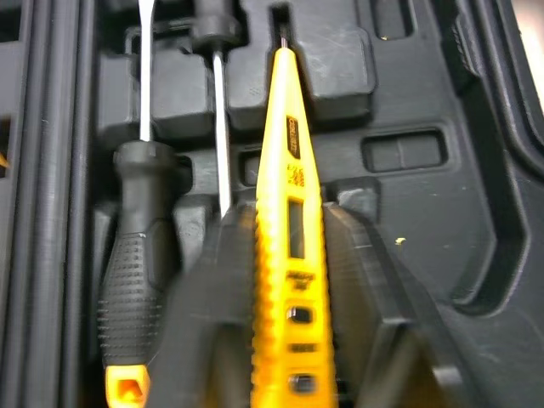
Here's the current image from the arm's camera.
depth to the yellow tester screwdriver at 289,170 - 9.7cm.
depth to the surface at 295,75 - 11.6cm.
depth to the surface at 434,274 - 10.2cm.
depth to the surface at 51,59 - 12.0cm.
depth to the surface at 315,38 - 11.6cm.
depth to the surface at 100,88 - 12.2cm.
